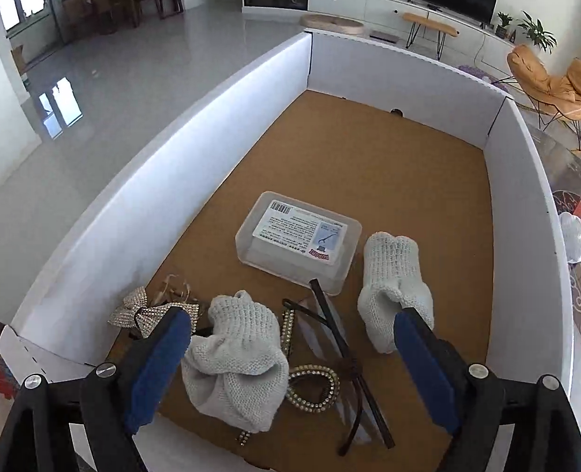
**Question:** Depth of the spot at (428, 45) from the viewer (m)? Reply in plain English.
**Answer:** Estimated at 1.97 m.

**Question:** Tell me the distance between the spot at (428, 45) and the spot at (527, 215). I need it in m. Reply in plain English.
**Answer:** Roughly 2.67 m.

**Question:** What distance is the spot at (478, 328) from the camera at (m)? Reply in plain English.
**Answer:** The camera is 0.21 m from the spot at (478, 328).

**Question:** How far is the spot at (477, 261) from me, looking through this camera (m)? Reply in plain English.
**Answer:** 0.25 m.

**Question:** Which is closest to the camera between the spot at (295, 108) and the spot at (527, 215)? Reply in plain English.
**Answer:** The spot at (527, 215) is closer to the camera.

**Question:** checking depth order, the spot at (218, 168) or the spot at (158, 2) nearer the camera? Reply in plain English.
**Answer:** That's the spot at (218, 168).

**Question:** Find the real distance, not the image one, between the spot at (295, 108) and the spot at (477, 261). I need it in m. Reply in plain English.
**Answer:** Estimated: 0.30 m.

